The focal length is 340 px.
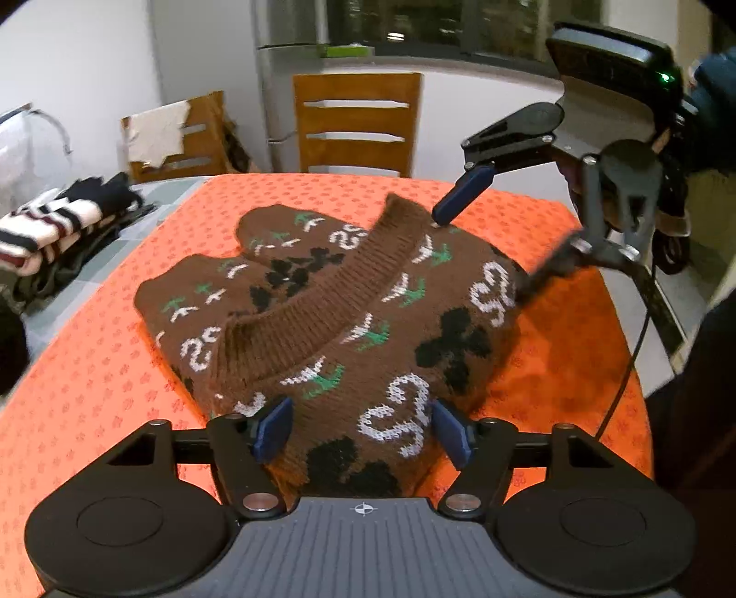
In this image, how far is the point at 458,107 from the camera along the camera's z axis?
139.8cm

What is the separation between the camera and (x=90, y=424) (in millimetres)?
200

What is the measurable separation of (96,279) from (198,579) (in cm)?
44.7

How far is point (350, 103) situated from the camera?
3.186 ft

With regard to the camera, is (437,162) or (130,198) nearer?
(130,198)

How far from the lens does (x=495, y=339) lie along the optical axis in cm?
19.7

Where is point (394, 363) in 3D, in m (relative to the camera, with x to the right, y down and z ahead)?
(0.015, 0.021, 0.168)

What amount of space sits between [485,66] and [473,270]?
163.1 centimetres

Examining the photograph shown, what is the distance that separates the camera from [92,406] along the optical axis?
0.696 feet

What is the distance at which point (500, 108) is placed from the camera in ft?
4.408

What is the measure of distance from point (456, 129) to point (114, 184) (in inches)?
61.22

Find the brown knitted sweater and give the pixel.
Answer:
(349, 317)

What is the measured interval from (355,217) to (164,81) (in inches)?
51.80

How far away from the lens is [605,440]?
18.6 cm

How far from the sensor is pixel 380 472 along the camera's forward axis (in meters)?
0.141

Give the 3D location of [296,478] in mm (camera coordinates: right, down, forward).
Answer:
(-29, 68, 135)

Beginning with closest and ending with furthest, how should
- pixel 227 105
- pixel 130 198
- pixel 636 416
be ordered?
pixel 636 416
pixel 130 198
pixel 227 105

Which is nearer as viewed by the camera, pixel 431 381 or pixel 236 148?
pixel 431 381
